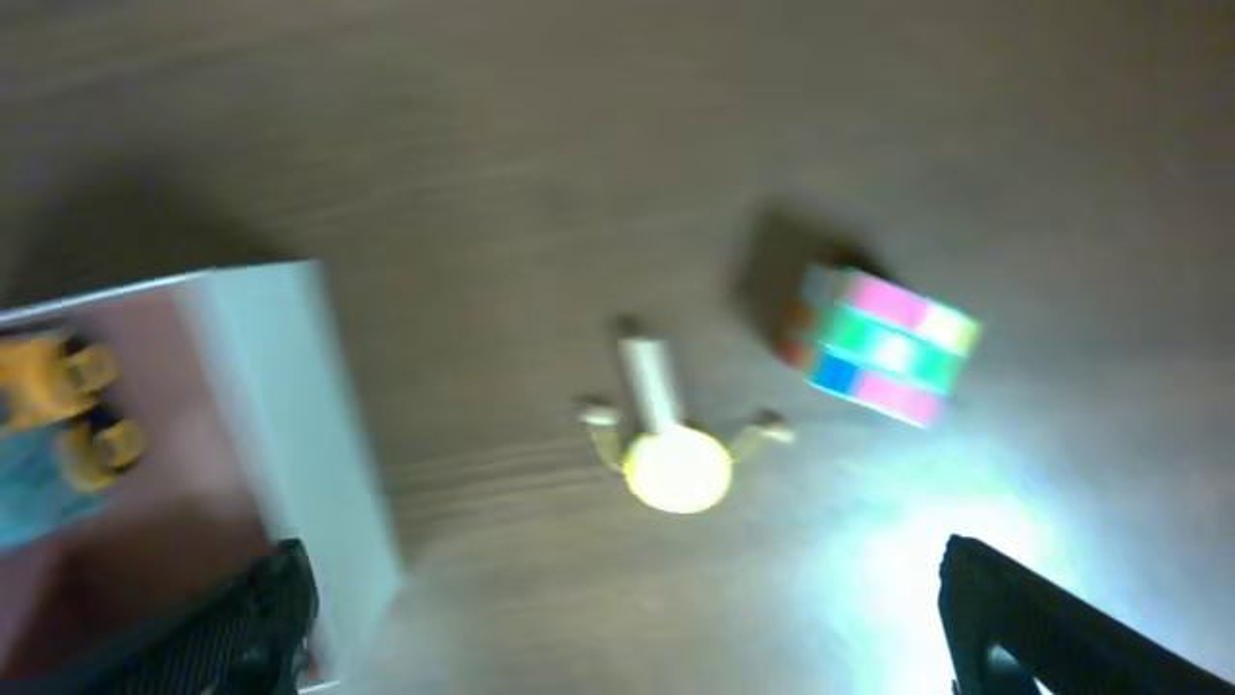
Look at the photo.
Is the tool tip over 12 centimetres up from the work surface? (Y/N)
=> Y
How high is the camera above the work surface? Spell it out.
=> thirty-four centimetres
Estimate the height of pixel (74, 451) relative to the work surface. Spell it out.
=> five centimetres
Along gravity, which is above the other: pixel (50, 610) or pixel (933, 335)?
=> pixel (933, 335)
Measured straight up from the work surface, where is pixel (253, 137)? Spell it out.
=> zero centimetres
